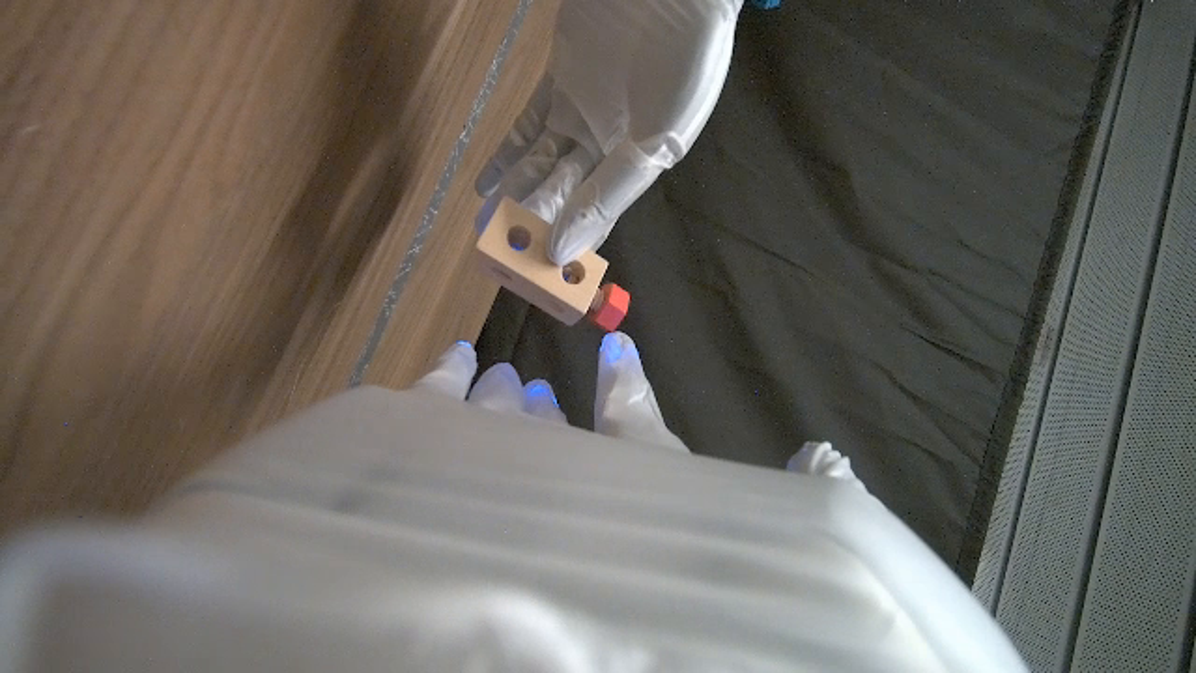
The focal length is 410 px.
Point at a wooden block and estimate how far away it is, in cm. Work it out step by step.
Location: (512, 242)
Edges: (487, 229), (593, 299)
Apparent size = √((593 − 487)² + (299 − 229)²) = 127 px
True size ≈ 6.0 cm
Depth = focal length × true size / apparent size = 410 × 6.0 / 127 = 19.4 cm
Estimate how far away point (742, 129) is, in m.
0.688
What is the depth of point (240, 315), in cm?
22.4
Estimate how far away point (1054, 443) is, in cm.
119.3
